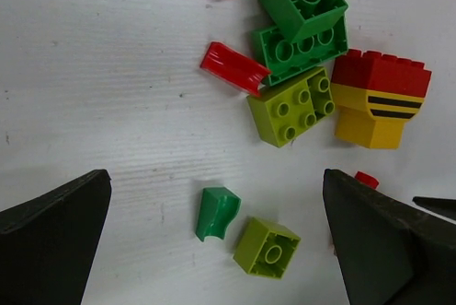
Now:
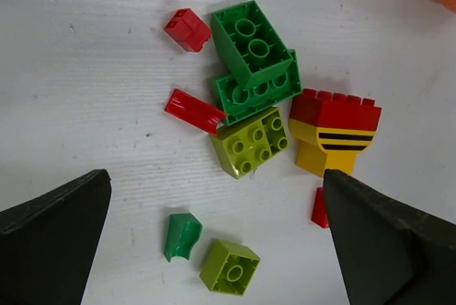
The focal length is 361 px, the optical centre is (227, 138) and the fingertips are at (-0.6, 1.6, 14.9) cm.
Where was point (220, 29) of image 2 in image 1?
out of view
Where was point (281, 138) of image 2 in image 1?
[327, 102]
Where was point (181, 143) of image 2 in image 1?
[218, 105]
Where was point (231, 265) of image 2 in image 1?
[270, 245]
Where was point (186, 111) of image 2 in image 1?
[225, 67]
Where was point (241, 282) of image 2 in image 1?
[279, 264]
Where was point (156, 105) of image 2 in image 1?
[191, 60]
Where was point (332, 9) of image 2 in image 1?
out of view
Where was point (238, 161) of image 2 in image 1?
[282, 126]
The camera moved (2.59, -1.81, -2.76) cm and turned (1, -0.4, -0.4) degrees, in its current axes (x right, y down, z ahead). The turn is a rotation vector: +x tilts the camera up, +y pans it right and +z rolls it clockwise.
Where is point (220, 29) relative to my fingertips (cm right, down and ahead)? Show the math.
Match in image 1: out of view, so can't triangulate
Depth by eye ≈ 21.6 cm
Right of the camera = (x - centre x) * depth / focal length = (220 - 227) * 21.6 / 361 = -0.4 cm
Down from the camera = (y - centre y) * depth / focal length = (29 - 138) * 21.6 / 361 = -6.5 cm
From the fingertips = (right, down, depth) - fingertips = (-0.4, -6.5, 21.6) - (-0.6, 1.6, 14.9) = (0.2, -8.1, 6.7) cm
Between the fingers? no
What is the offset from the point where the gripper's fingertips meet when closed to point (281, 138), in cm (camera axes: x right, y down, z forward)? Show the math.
Match in image 1: (327, 102)
Lens distortion: small
Without the rotation = (327, 102) rotated by (-1, 0.4, 0.4) degrees = (330, 109)
Disparity in x = 330 - 281 = 49 px
Pixels from centre = 330 - 227 = 103 px
Depth = (focal length * move right - pixels from centre * move ahead) / disparity = (361 * 2.59 - 103 * (-2.76)) / 49 = (934.99 - (-284.28)) / 49 = 1219.27 / 49 = 24.9 cm
Right of the camera = (x - centre x) * depth / focal length = (281 - 227) * 24.9 / 361 = 3.7 cm
Down from the camera = (y - centre y) * depth / focal length = (138 - 138) * 24.9 / 361 = 0.0 cm
From the fingertips = (right, down, depth) - fingertips = (3.7, 0.0, 24.9) - (-0.6, 1.6, 14.9) = (4.3, -1.6, 10.0) cm
Between the fingers? no
